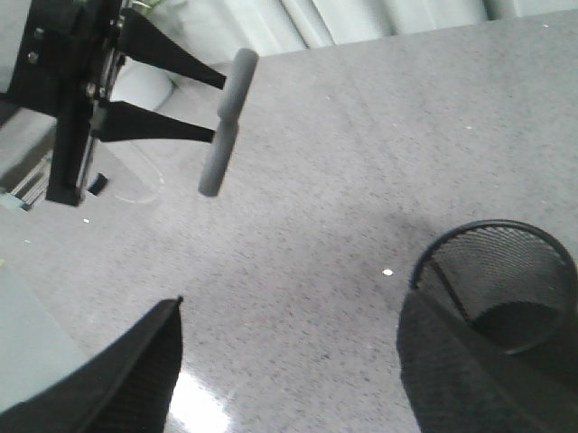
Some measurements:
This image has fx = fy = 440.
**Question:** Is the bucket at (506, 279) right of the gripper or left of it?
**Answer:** Right

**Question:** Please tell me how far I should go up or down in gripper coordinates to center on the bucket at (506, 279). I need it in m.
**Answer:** 0.083 m down

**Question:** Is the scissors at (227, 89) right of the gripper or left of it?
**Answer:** Left

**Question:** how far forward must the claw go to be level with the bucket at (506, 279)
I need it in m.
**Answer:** 0.169 m

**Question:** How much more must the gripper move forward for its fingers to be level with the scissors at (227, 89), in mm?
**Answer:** 143 mm

